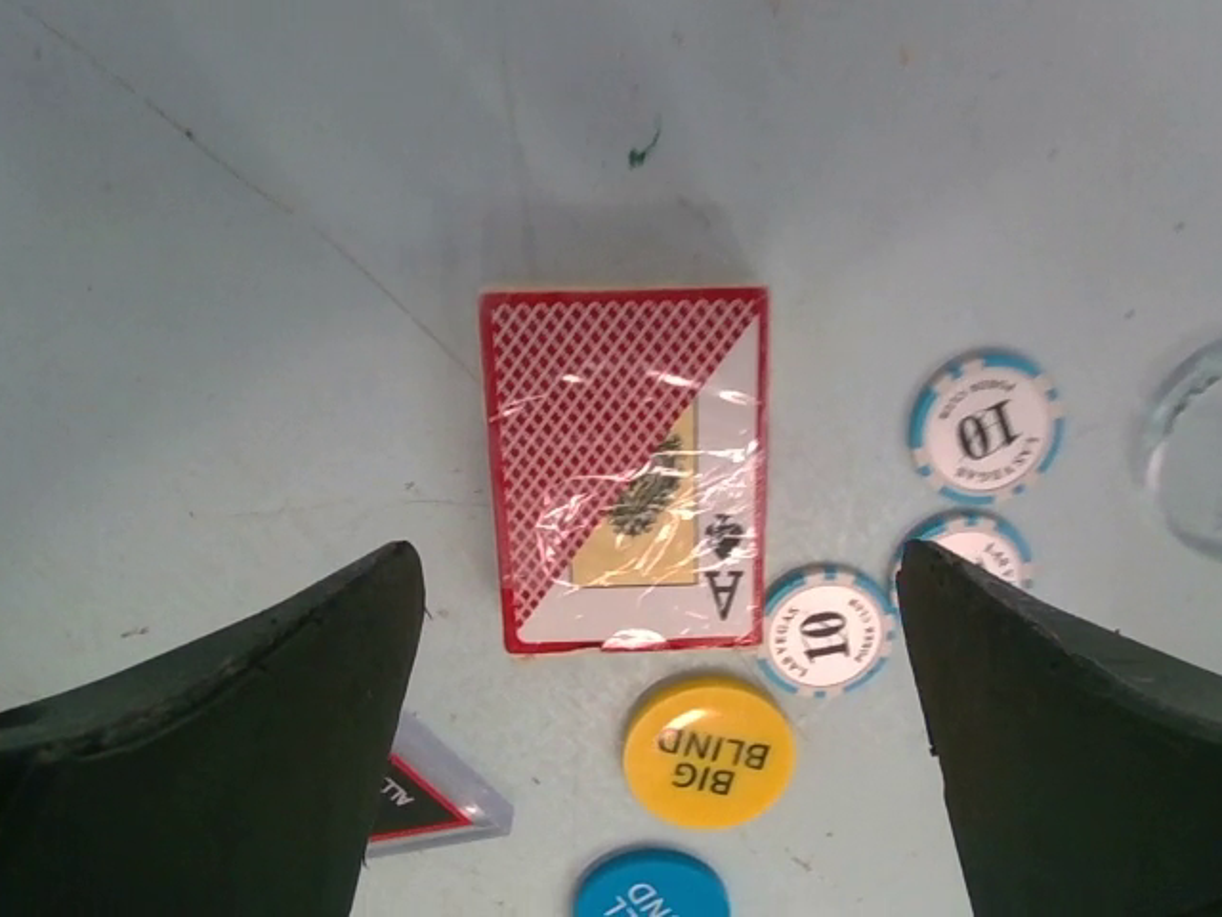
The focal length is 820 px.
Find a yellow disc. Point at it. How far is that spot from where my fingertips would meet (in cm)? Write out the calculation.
Where the fingertips would meet: pixel (658, 559), depth ~ 14.9 cm
Yellow disc: pixel (711, 749), depth ~ 23.6 cm
Forward = object depth - fingertip depth = 23.6 - 14.9 = 8.7 cm
Right of the fingertips ~ 1.4 cm
Down from the fingertips ~ 6.5 cm
Straight-line distance = sqrt(forward**2 + right**2 + down**2) = sqrt(8.7**2 + 1.4**2 + 6.5**2) = 10.9 cm
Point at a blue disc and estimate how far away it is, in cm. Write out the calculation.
Pixel: (648, 879)
Edges: (581, 882), (722, 882)
Span in the image = 722 - 581 = 141 px
Real span ~ 4.4 cm
Distance from the camera = focal length * real span / span in the image = 820 * 4.4 / 141 = 25.6 cm
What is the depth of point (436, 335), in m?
0.20
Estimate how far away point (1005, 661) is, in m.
0.10
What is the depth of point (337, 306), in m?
0.20
